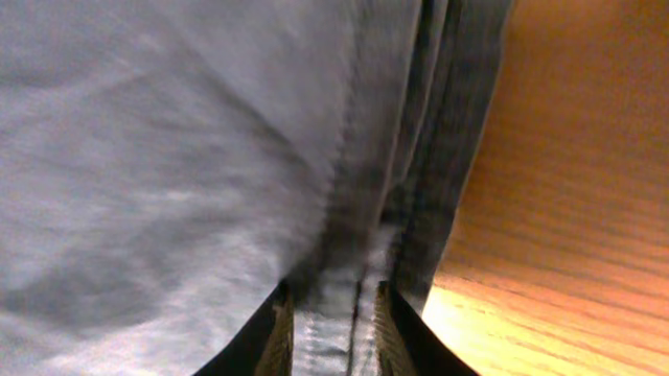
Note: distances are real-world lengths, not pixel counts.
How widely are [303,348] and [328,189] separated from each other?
2.34 inches

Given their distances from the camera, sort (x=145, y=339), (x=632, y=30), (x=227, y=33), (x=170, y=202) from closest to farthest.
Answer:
1. (x=632, y=30)
2. (x=227, y=33)
3. (x=170, y=202)
4. (x=145, y=339)

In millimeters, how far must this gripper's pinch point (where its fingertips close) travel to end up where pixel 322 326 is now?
21

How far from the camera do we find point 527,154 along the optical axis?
0.082 meters

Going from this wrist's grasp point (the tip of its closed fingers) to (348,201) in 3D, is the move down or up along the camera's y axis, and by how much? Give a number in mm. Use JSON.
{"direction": "up", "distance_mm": 31}

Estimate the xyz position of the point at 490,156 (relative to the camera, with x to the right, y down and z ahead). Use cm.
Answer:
(4.0, -0.8, 8.5)

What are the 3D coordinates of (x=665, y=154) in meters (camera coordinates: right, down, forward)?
(0.073, -0.007, 0.073)

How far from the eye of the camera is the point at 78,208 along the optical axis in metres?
0.117

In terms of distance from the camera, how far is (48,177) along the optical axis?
11.5 centimetres

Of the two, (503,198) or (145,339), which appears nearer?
(503,198)

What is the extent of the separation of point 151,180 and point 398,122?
80mm

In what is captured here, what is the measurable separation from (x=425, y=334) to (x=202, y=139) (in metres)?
0.081

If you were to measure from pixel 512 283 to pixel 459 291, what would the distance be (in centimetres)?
1.4

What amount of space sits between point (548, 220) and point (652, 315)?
0.118ft

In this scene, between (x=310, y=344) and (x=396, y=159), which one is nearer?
(x=396, y=159)

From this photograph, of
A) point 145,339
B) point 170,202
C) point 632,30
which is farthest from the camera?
point 145,339

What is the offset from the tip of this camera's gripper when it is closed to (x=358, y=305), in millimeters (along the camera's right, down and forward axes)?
(9, 3, 12)

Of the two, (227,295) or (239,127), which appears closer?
(239,127)

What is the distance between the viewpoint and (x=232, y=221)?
110mm

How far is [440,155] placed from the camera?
0.089 metres

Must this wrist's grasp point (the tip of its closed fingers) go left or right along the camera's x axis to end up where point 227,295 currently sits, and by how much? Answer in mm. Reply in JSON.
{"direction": "left", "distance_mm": 37}

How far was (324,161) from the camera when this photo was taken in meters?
0.097

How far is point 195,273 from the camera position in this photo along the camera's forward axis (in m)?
0.119

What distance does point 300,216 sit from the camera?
10.4 centimetres

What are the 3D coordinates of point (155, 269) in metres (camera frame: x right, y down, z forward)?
(-0.063, 0.030, 0.121)

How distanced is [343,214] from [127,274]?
0.085 meters

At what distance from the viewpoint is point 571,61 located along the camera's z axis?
0.237ft
